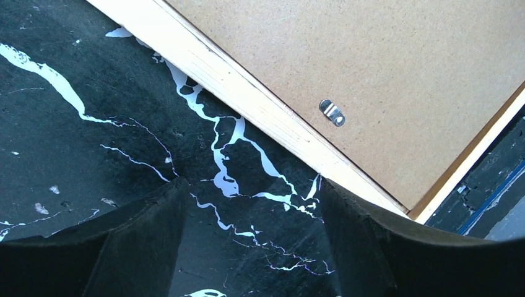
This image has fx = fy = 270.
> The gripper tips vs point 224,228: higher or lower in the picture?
In the picture, the gripper tips appear higher than point 224,228.
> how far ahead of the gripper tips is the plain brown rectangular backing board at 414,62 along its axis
68 mm along the approach axis.
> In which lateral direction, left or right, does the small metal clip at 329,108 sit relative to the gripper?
Right!
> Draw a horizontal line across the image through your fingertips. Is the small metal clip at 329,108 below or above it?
The small metal clip at 329,108 appears above the fingertips in the image.
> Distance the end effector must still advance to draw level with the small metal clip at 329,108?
About 36 mm, forward only.
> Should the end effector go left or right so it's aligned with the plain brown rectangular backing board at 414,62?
Right, no doubt.
